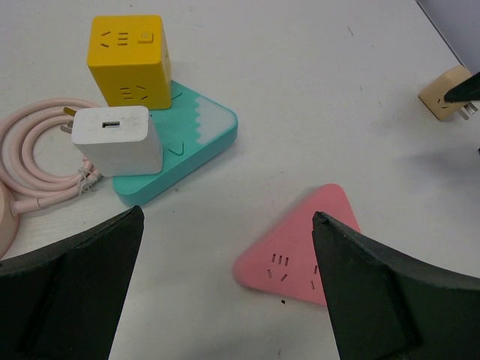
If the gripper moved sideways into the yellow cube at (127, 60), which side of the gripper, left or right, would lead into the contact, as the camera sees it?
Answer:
Left.
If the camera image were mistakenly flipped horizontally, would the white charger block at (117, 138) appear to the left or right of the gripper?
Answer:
Right.
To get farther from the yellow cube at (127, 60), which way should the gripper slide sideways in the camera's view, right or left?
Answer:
Right.
